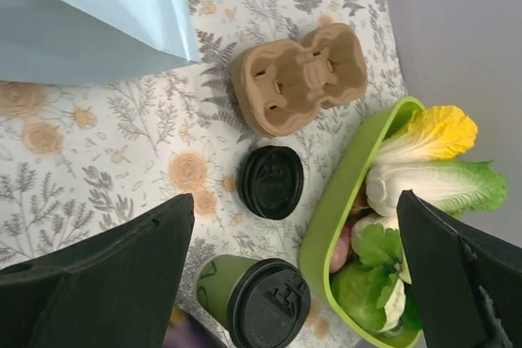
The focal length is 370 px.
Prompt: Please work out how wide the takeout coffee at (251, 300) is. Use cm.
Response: Around 8.6cm, I'd say.

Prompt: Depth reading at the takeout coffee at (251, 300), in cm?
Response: Roughly 32.8cm from the viewpoint.

